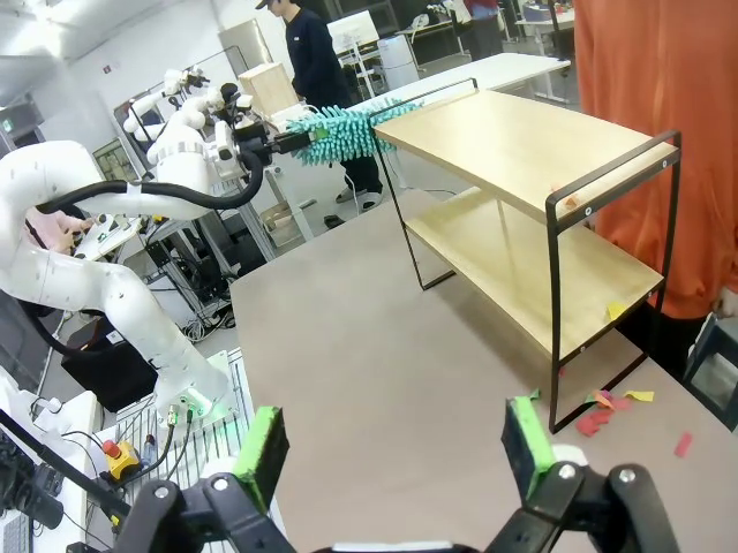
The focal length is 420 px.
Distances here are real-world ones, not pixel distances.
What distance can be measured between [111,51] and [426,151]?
15.930ft

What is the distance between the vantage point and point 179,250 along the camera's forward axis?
2.535 meters

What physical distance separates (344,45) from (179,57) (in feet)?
6.380

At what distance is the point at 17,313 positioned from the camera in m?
2.542

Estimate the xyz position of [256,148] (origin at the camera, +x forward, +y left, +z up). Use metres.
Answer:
(0.748, 0.211, 0.266)

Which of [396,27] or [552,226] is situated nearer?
[552,226]

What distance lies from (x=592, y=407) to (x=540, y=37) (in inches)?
150.45

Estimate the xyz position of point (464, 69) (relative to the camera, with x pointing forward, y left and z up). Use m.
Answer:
(2.146, -0.567, 1.265)

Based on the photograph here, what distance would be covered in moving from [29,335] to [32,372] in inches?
13.46

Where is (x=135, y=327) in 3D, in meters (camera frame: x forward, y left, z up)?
(0.738, 0.461, -0.082)

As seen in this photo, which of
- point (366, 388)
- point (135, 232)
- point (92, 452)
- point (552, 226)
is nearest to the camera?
point (552, 226)

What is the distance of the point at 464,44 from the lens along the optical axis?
480.5cm

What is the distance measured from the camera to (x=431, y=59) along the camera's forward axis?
5371 millimetres

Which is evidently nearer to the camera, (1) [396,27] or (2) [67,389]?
(2) [67,389]

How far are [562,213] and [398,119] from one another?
14.83 inches

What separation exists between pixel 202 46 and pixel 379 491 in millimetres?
4998

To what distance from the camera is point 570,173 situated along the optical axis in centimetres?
34.7

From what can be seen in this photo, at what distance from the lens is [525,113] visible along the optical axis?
1.601ft

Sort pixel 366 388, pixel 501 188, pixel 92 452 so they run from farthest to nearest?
pixel 92 452 > pixel 366 388 > pixel 501 188

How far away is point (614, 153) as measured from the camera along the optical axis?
350mm

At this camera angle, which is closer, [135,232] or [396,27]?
[135,232]

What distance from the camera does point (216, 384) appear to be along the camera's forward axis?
96.2 centimetres

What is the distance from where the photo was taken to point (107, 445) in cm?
81.8
